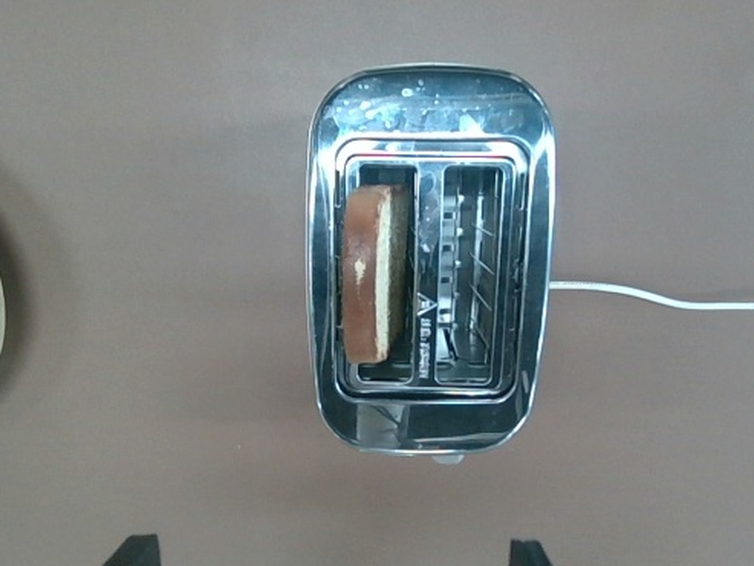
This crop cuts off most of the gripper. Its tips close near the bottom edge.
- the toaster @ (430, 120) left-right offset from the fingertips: 42 mm to the right.
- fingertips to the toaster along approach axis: 206 mm.
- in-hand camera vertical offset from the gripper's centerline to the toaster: 166 mm up.
